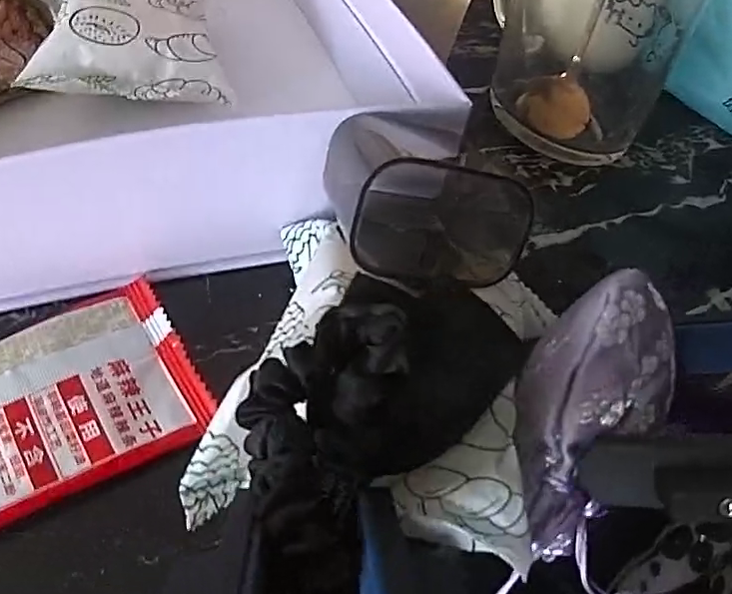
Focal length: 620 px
distance pixel (x=462, y=392) to pixel (x=449, y=588) (centimeters):
4.9
range to pixel (x=91, y=356) (centimeters):
16.6
pixel (x=468, y=271) rearward offset from pixel (x=462, y=392) (centimeters):
2.8
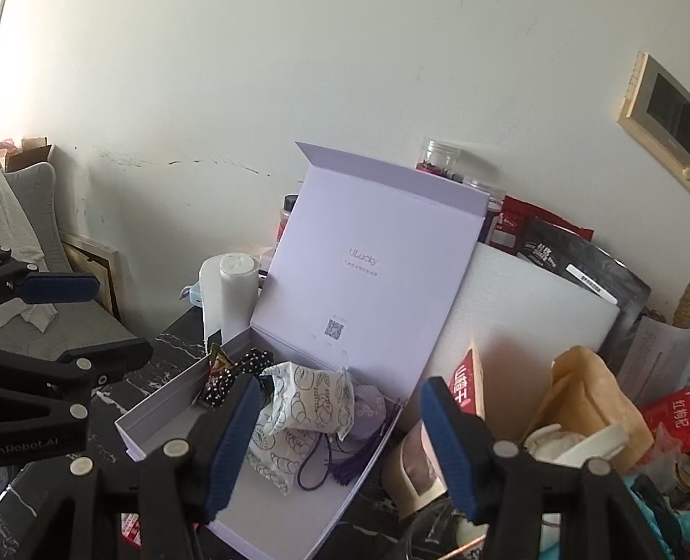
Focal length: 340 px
distance pixel (x=229, y=516) to pixel (x=575, y=82) (centimeters):
74.1
range to pixel (x=229, y=516) (centimeters):
26.1
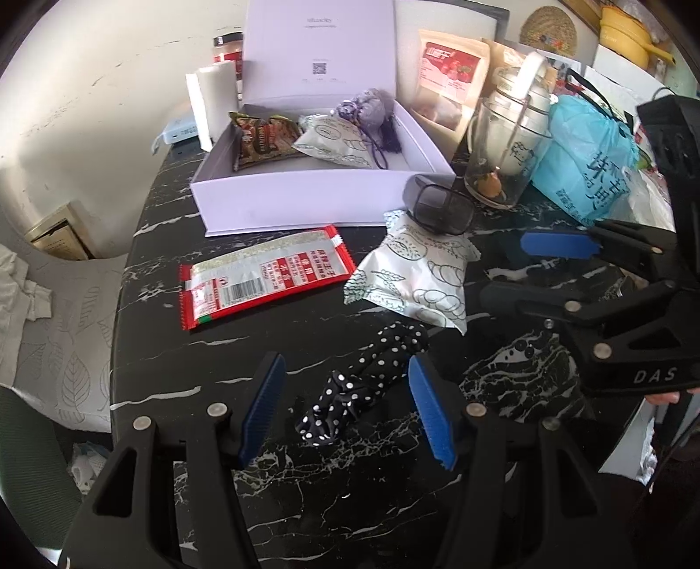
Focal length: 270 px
distance pixel (x=423, y=504) to pixel (x=567, y=271) (centimeters):
27.7
range to pixel (x=355, y=162) (centimeters):
27.9
